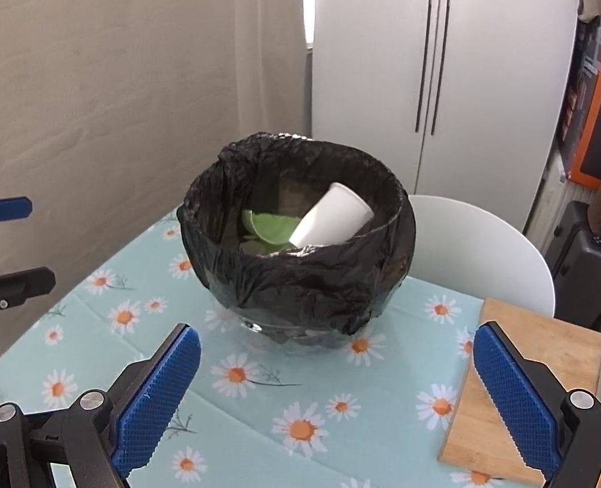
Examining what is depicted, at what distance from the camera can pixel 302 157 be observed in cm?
47.2

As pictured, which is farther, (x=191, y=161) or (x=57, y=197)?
(x=191, y=161)

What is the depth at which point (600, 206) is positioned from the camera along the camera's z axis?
0.70 m

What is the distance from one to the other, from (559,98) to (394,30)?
0.65 meters

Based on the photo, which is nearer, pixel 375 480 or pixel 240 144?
pixel 375 480

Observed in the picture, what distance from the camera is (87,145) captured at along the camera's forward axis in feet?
2.15

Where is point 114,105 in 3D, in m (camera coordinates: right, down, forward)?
(-0.433, -0.308, 0.682)

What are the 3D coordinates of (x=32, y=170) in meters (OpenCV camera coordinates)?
(-0.553, -0.140, 0.553)

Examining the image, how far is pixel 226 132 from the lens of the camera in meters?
1.06

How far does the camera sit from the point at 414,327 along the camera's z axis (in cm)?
44.8

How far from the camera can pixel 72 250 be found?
0.70 meters

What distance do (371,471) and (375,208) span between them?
12.33 inches

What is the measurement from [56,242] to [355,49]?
1.20m

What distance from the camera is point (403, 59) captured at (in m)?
1.14

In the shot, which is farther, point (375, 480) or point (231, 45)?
point (231, 45)

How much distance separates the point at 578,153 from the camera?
76.7cm

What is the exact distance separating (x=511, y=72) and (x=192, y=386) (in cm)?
127.8
